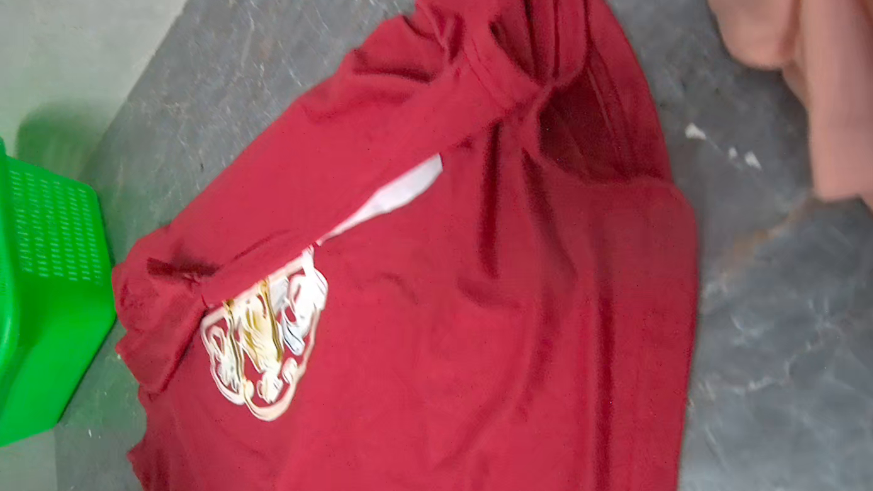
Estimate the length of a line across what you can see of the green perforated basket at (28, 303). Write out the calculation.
True span ≈ 34.1 cm
Opposite edges: (17, 440), (40, 168)
Apparent span = √((40 − 17)² + (440 − 168)²) = 273 px
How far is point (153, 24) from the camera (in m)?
0.48
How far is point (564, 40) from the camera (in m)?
0.20
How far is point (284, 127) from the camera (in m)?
0.33
